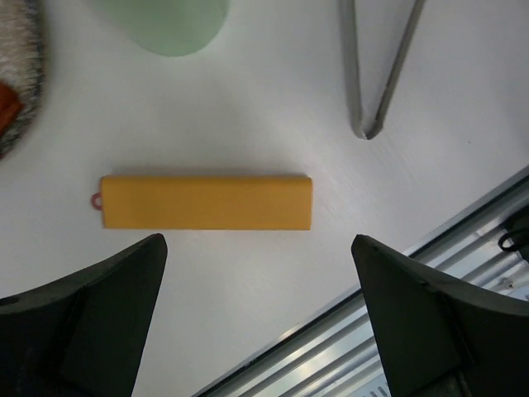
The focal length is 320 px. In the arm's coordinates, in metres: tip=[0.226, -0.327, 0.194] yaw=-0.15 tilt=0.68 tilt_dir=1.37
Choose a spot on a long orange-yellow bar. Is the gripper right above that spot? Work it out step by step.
Long orange-yellow bar: pixel (204, 203)
Where the gripper would land: (256, 191)
Error right in the picture ~ -0.048 m
Error up in the picture ~ -0.011 m
Picture right, in the arm's axes = (cos(yaw), sin(yaw)) = (cos(-0.15), sin(-0.15)) = (0.989, -0.149)
Picture up, in the arm's axes = (-sin(yaw), cos(yaw)) = (0.149, 0.989)
Move = error right * picture right + error up * picture up = -0.048 * (0.989, -0.149) + (-0.011) * (0.149, 0.989) = (-0.049, -0.004) m
Goal = tip + move = (0.226, -0.327) + (-0.049, -0.004) = (0.177, -0.331) m
Length of the move = sqrt((-0.049)**2 + (-0.004)**2) = 0.049 m
Lined up (within 0.02 m)? 0.049 >= 0.02, so no
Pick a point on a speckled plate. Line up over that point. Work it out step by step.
Speckled plate: pixel (21, 22)
Where the gripper would land: (256, 191)
Error right in the picture ~ -0.207 m
Error up in the picture ~ 0.145 m
Picture right, in the arm's axes = (cos(yaw), sin(yaw)) = (cos(-0.15), sin(-0.15)) = (0.989, -0.149)
Picture up, in the arm's axes = (-sin(yaw), cos(yaw)) = (0.149, 0.989)
Move = error right * picture right + error up * picture up = -0.207 * (0.989, -0.149) + 0.145 * (0.149, 0.989) = (-0.183, 0.174) m
Goal = tip + move = (0.226, -0.327) + (-0.183, 0.174) = (0.043, -0.153) m
Length of the move = sqrt((-0.183)**2 + 0.174**2) = 0.253 m
Lined up before the move (within 0.02 m)? 0.253 >= 0.02, so no
